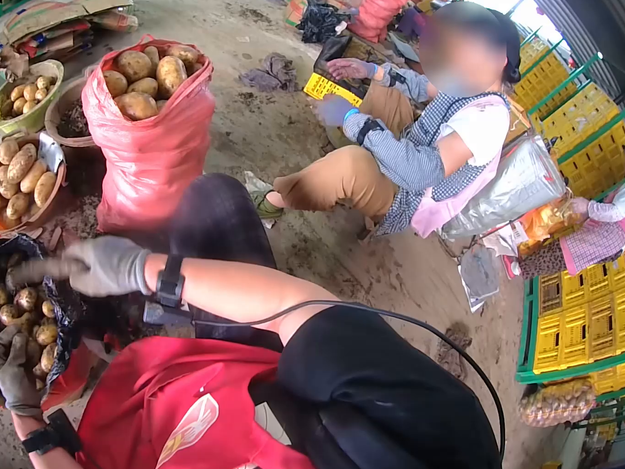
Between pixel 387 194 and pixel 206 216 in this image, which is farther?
pixel 387 194

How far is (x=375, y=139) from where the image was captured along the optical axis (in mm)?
631

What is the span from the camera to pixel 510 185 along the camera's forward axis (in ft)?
3.592

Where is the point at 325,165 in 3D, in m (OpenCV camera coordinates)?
(0.030, -0.152, 0.614)

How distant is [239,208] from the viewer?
1.517 ft

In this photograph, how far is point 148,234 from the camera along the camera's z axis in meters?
0.699

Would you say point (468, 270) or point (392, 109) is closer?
point (392, 109)

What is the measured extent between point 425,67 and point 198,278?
80.6 centimetres

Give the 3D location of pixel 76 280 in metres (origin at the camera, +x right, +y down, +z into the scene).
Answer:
(-0.332, 0.067, 0.294)

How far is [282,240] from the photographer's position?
39.20 inches

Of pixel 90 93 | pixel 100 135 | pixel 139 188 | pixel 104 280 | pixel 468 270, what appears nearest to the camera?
pixel 104 280

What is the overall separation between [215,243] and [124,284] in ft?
0.558

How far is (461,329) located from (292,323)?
125.5 centimetres

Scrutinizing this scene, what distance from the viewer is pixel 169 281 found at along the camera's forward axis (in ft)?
1.056

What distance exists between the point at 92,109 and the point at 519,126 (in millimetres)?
1439

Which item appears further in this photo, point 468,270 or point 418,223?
point 468,270

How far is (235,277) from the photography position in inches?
13.42

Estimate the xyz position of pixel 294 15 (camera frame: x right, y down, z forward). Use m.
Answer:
(-0.082, -1.589, 1.590)

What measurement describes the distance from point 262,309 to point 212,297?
0.216ft

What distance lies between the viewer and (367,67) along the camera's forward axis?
90.2cm

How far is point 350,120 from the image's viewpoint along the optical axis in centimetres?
65.8

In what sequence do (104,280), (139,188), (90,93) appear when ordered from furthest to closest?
(139,188)
(90,93)
(104,280)

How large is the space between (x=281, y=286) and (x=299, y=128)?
1.070 m
